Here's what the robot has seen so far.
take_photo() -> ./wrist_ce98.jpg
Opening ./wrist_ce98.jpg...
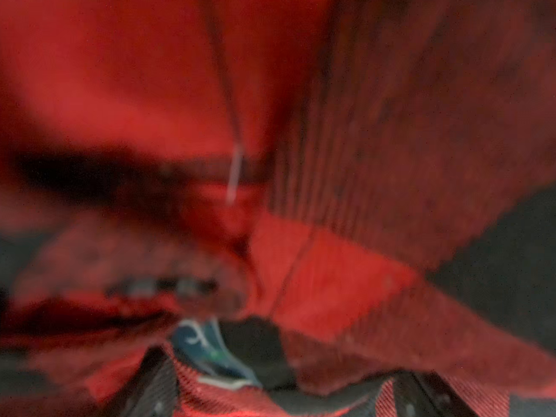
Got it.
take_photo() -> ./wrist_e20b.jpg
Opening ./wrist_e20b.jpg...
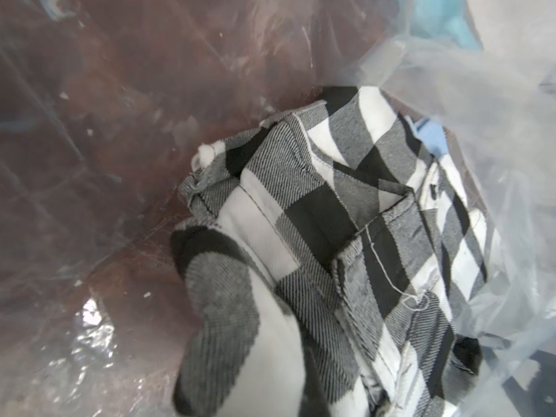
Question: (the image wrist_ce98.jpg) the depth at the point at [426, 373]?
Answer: 7.9 cm

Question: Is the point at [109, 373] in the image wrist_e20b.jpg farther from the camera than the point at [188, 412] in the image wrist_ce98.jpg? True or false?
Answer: True

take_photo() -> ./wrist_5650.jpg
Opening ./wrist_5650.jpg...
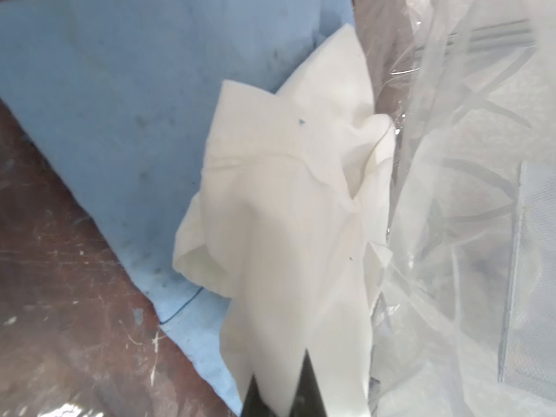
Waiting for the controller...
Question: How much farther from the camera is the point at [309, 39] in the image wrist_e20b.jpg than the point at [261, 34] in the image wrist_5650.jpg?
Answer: 6.5 cm

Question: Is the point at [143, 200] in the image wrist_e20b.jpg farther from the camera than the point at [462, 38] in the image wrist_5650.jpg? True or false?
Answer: False

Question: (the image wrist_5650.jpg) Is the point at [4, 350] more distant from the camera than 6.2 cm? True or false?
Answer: True

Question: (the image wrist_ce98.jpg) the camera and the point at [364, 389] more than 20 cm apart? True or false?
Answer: False

